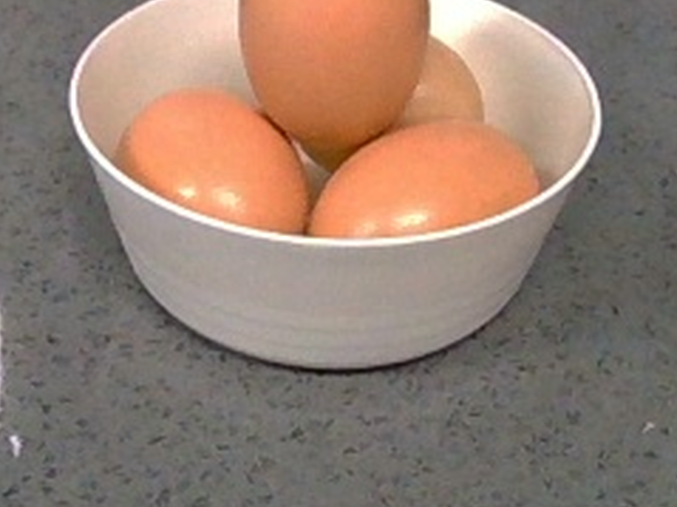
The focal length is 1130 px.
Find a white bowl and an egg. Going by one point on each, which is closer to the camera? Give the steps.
White bowl: at (284, 298), depth ~ 21.9 cm
Egg: at (196, 148), depth ~ 24.3 cm
Depths: 21.9 < 24.3
Closer to the camera: white bowl
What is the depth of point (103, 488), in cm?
21.3
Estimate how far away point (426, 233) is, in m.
0.22
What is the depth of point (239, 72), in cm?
29.8
